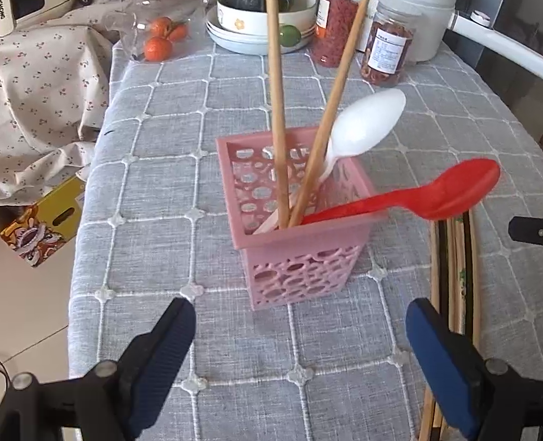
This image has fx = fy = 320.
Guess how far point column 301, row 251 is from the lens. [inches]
about 6.5 inches

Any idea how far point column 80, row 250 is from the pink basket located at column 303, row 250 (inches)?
about 7.9 inches

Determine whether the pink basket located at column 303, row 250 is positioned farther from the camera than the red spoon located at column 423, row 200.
yes

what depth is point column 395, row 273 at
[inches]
about 9.4 inches

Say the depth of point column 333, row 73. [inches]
about 15.9 inches

